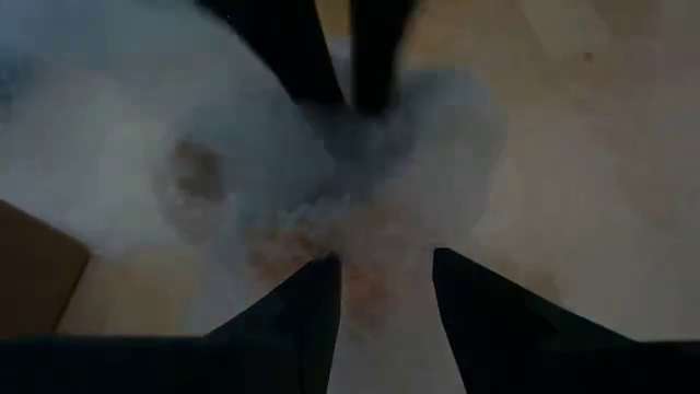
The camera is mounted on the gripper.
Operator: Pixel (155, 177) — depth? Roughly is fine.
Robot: around 28cm
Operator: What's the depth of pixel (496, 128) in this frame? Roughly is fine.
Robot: around 22cm
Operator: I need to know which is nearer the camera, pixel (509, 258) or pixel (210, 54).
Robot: pixel (509, 258)
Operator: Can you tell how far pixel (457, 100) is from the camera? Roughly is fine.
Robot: around 24cm
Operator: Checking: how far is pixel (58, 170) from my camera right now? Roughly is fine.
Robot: around 33cm
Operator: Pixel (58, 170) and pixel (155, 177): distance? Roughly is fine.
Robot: around 13cm
